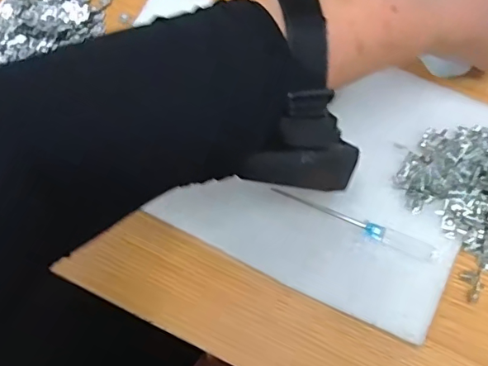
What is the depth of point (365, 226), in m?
0.334
